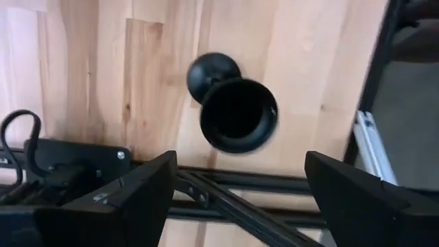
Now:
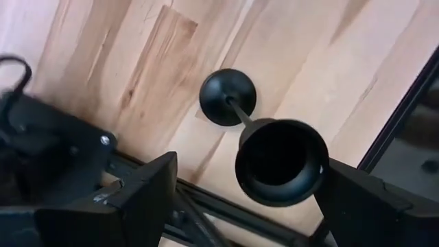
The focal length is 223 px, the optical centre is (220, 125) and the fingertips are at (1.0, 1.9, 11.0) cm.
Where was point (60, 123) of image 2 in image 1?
[78, 154]
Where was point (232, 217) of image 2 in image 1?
[257, 186]
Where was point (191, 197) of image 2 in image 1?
[212, 180]
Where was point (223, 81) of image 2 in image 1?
[205, 66]
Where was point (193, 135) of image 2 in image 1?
[195, 125]
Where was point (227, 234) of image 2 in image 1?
[258, 202]
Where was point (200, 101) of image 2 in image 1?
[190, 91]
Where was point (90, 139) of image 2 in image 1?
[108, 158]
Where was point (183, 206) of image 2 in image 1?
[207, 189]
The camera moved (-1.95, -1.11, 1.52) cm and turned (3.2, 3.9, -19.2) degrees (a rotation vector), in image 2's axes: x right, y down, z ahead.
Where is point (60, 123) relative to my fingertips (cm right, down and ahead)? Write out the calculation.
Match in image 1: (78, 154)
Lens distortion: small
With the camera's turn undone = (78, 154) rotated by (-3.2, -3.9, 19.2) degrees = (52, 115)
Shift in x = 52 − 60 = -8 px, too small to triangulate
Depth by eye ≈ 24.6 cm
Right of the camera ≈ -18.0 cm
Down from the camera ≈ -0.2 cm
From the fingertips = (right, down, depth) − fingertips = (-18.0, -0.2, 24.6) − (1.0, 1.9, 11.0) = (-19.0, -2.1, 13.6) cm
Between the fingers? no
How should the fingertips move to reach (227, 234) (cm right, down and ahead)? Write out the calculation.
Match in image 1: (258, 202)
Lens distortion: small
With the camera's turn undone = (258, 202) rotated by (-3.2, -3.9, 19.2) degrees = (214, 221)
Shift in x = 214 − 227 = -13 px
Pixels from centre = 214 − 220 = -6 px
Depth = (focal length × move right − pixels from centre × move ahead) ÷ shift = (223 × (-1.95) − (-6) × 1.52) ÷ (-13) = (-434.85 − (-9.12)) ÷ (-13) = -425.73 ÷ (-13) = 32.7 cm
Right of the camera ≈ 1.0 cm
Down from the camera ≈ 16.2 cm
From the fingertips = (right, down, depth) − fingertips = (1.0, 16.2, 32.7) − (1.0, 1.9, 11.0) = (0.0, 14.3, 21.7) cm
Between the fingers? no
